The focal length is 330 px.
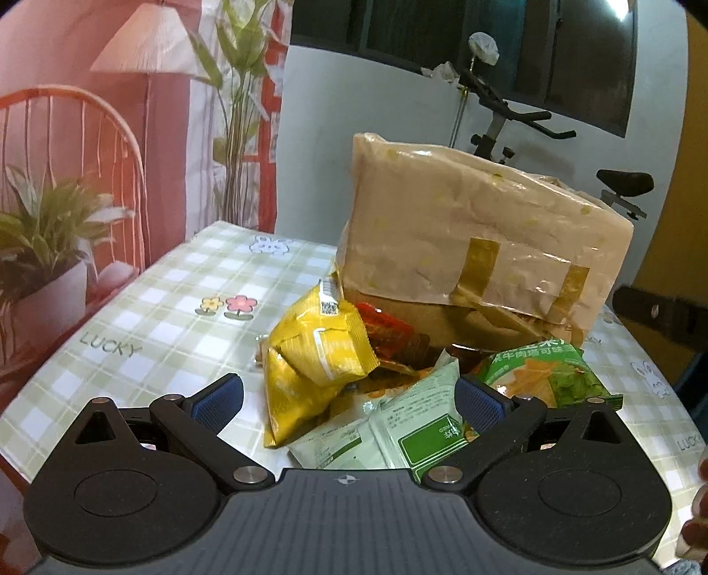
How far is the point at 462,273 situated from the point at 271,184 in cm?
72.0

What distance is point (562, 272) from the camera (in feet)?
0.877

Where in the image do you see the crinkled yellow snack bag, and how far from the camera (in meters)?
(314, 354), 0.239 meters

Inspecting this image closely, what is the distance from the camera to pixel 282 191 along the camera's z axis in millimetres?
1217

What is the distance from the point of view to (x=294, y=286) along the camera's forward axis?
18.34 inches

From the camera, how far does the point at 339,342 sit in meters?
0.243

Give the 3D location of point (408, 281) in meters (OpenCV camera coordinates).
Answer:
(0.054, -0.016, 0.292)

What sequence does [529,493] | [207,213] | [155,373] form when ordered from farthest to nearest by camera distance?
[207,213] > [155,373] > [529,493]

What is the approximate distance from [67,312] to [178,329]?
190mm

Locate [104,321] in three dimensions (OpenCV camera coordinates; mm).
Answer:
(-307, 29, 335)

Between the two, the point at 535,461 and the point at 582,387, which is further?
the point at 582,387

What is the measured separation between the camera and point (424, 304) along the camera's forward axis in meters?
0.303

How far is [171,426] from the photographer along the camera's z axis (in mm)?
75

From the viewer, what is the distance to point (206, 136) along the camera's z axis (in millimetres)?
550

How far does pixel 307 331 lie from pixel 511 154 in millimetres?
1313

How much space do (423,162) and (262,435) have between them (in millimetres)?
259

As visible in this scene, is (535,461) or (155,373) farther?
(155,373)

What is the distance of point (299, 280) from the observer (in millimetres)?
484
